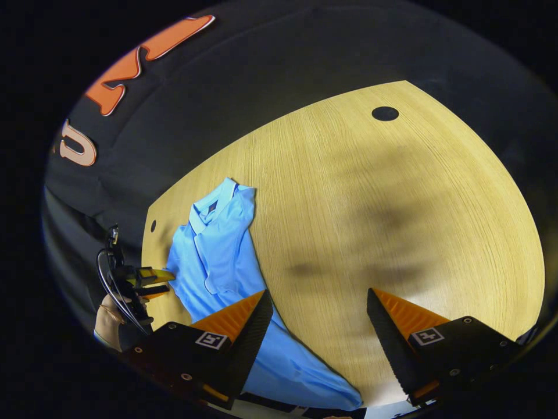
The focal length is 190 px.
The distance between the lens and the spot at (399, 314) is 8.0 centimeters.
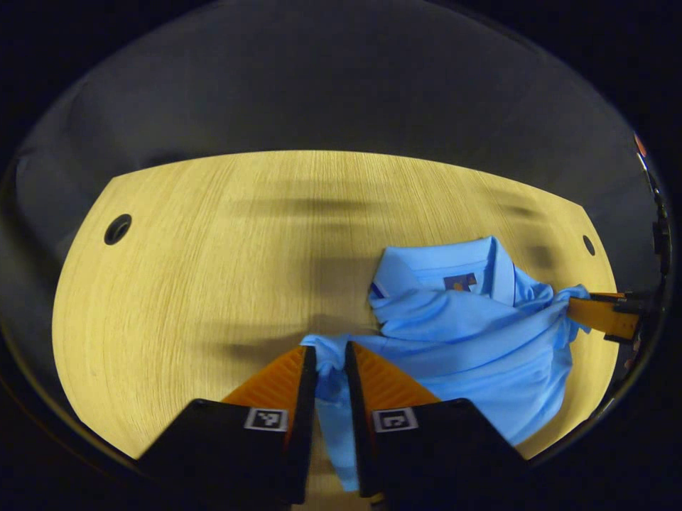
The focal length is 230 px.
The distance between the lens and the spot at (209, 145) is 26.8 centimeters.
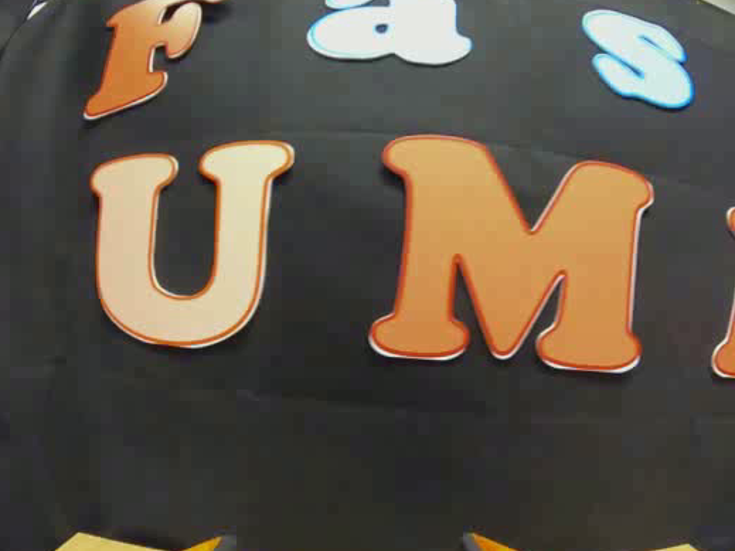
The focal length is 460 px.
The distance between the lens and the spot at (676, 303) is 55.3 centimeters.
